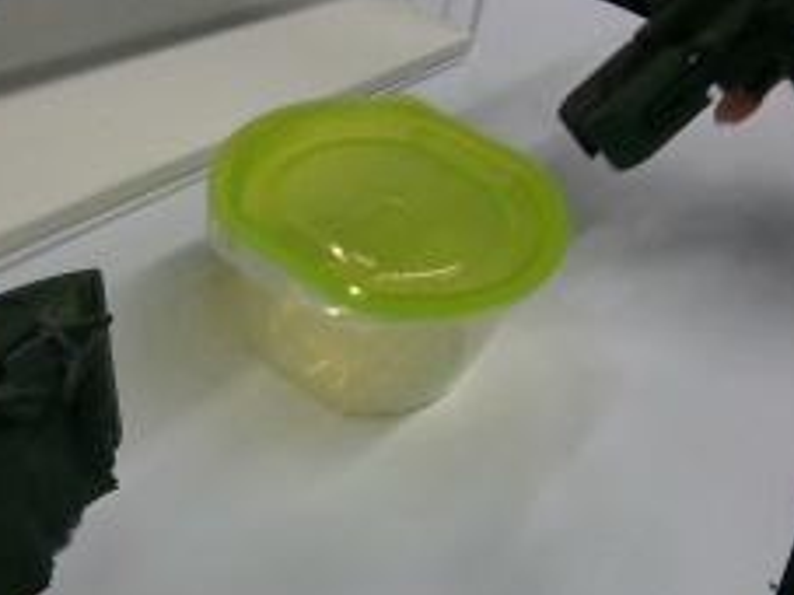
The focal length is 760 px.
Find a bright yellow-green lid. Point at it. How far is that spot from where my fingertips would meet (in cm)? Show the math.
Where the fingertips would meet: at (477, 327), depth ~ 11.4 cm
Bright yellow-green lid: at (390, 204), depth ~ 23.4 cm
Ahead = object depth - fingertip depth = 23.4 - 11.4 = 12.0 cm
Right of the fingertips ~ -1.7 cm
Down from the fingertips ~ -3.0 cm
Total distance = sqrt(ahead**2 + right**2 + down**2) = sqrt(12.0**2 + (-1.7)**2 + (-3.0)**2) = 12.5 cm
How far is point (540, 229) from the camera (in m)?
0.23
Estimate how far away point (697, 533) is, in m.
0.23
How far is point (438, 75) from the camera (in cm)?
42.9
